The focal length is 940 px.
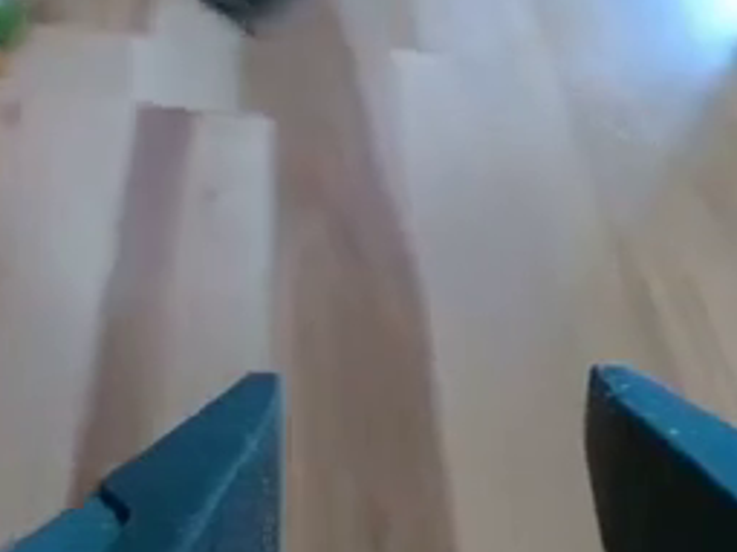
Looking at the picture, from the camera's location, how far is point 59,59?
31.4 cm

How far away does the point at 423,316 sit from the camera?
0.26 meters

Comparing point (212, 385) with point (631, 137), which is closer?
point (212, 385)

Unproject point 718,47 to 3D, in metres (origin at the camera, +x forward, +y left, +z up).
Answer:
(0.394, -0.147, 0.096)

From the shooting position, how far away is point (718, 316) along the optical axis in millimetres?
284

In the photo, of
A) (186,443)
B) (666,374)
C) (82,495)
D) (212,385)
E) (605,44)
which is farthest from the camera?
(605,44)

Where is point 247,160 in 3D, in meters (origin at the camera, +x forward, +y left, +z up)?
(0.295, 0.038, 0.037)

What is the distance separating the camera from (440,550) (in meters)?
0.21

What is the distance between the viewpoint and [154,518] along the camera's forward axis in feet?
0.23

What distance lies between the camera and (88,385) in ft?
0.75

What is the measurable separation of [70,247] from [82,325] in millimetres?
29

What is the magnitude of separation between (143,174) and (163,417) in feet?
0.29

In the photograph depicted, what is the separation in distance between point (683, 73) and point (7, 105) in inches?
10.11

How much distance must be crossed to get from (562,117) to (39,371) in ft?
0.67

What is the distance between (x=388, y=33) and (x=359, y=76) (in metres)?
0.03

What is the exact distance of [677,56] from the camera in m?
0.39

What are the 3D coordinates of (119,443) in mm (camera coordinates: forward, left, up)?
(220, 58, -39)

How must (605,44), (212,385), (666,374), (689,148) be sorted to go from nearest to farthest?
1. (212,385)
2. (666,374)
3. (689,148)
4. (605,44)

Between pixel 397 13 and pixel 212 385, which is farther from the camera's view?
pixel 397 13

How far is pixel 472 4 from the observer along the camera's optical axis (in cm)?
38.4

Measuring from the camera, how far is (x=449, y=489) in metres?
0.23

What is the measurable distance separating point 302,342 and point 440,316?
4.1cm

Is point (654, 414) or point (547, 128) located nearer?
point (654, 414)
